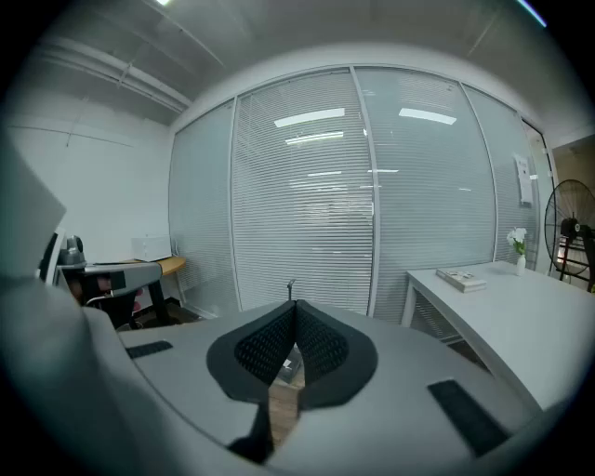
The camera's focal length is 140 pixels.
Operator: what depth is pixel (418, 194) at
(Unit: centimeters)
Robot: 64.6
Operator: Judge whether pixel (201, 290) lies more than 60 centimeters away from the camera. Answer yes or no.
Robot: yes
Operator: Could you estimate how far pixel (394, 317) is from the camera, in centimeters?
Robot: 71.4
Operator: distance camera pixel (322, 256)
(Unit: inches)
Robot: 32.1
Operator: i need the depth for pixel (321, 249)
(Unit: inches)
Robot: 32.0
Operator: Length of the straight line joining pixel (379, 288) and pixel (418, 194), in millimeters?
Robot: 593
